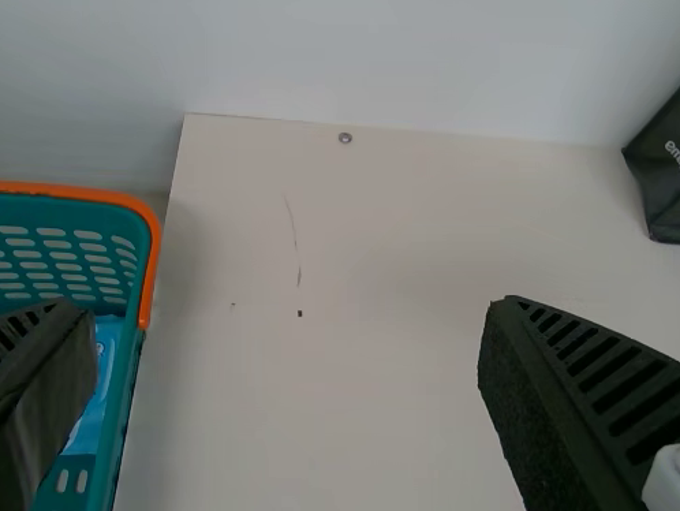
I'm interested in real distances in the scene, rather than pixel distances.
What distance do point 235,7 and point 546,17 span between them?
27.1cm

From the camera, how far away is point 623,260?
1.737ft

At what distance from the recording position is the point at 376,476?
1.308ft

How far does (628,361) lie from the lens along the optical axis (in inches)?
3.50

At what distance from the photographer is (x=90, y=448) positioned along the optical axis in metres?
0.500

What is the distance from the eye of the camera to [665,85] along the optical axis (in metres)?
0.534

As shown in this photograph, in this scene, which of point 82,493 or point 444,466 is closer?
point 444,466

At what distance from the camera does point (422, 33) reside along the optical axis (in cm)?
48.4

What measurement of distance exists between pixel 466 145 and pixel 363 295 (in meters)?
0.221

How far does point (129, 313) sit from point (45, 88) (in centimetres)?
29.4

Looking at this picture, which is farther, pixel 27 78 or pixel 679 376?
pixel 27 78

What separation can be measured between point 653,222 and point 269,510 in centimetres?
45.0

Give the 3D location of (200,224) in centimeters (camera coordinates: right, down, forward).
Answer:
(-13.0, -2.8, 49.3)

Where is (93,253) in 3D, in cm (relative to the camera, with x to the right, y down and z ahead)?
(-23.5, -0.2, 49.9)

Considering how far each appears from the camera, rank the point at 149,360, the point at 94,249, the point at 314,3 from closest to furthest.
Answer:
the point at 149,360 < the point at 314,3 < the point at 94,249

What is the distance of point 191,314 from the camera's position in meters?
0.447

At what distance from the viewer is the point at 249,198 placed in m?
0.513

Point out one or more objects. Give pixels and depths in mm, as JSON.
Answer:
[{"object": "basket", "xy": [127, 398], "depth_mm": 380}]
